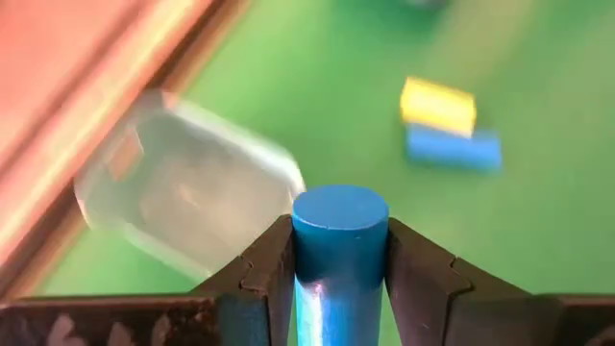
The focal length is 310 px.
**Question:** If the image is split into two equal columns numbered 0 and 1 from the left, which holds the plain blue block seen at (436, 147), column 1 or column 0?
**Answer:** column 1

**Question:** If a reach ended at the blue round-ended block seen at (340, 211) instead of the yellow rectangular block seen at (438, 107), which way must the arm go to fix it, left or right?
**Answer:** right

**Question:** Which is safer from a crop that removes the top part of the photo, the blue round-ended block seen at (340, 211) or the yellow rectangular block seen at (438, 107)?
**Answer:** the blue round-ended block

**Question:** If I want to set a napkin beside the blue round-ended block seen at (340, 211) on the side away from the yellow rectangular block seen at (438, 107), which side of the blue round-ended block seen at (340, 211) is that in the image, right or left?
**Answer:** left

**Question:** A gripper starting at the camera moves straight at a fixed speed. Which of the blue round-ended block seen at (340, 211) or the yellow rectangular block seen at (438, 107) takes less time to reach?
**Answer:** the blue round-ended block

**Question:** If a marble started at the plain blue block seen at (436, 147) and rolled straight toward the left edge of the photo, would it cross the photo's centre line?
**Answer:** yes

